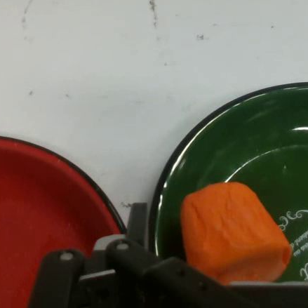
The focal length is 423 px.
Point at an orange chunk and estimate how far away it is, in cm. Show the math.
Pixel: (233, 235)
Endpoints: (182, 235), (281, 229)
Apparent size = sqrt((281 - 182)**2 + (235 - 229)**2) = 99 px
Actual size ~ 5.4 cm
Distance from the camera = focal length * actual size / apparent size = 423 * 5.4 / 99 = 23.1 cm
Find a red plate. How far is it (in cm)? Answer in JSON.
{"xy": [29, 203], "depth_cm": 28.7}
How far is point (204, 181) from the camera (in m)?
0.282
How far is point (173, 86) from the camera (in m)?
0.336
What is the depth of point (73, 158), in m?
0.310
